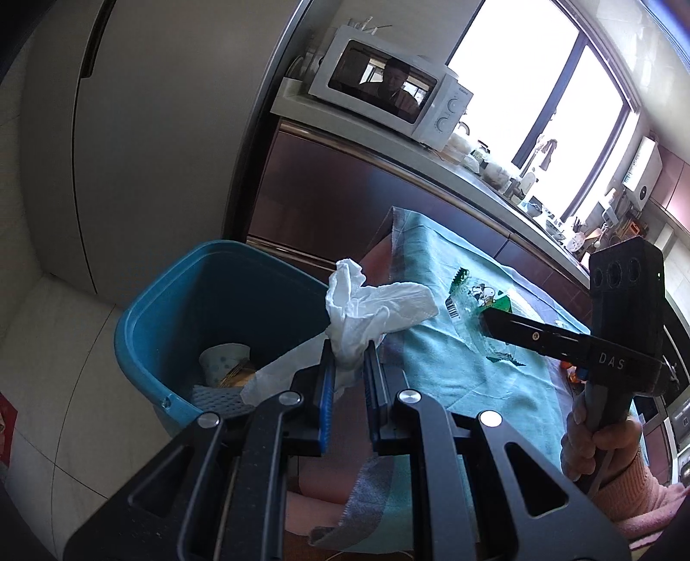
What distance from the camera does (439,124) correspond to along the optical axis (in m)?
0.672

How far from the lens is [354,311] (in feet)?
0.409

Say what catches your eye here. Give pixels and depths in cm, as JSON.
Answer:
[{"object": "counter", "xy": [460, 177], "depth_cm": 60.1}, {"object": "grey fridge", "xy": [142, 129], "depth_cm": 36.0}, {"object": "crumpled white tissue", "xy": [370, 309], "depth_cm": 12.7}, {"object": "wrapper", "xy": [474, 299], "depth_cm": 15.2}, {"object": "paper cup", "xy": [224, 360], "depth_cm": 32.7}, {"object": "white microwave", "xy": [388, 86], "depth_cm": 59.5}]

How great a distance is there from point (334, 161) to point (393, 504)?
59.8 cm

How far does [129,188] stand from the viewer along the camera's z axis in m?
0.441

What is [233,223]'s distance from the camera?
66.1 centimetres

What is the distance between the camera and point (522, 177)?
104.3 centimetres

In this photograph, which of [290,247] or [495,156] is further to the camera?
[495,156]

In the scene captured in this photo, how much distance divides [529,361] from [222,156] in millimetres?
614

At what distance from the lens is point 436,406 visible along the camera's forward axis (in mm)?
72

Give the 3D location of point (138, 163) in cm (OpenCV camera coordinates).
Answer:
(-46.3, -25.5, 40.9)

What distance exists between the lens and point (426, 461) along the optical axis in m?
0.051

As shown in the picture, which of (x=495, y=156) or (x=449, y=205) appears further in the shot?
(x=495, y=156)

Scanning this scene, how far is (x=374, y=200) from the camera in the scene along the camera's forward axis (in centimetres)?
62.4

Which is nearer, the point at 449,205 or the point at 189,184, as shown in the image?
the point at 189,184

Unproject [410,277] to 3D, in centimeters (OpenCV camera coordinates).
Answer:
(7.3, -0.1, 29.8)

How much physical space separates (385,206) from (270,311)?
43.0 centimetres

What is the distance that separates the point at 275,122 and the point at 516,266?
2.787 ft
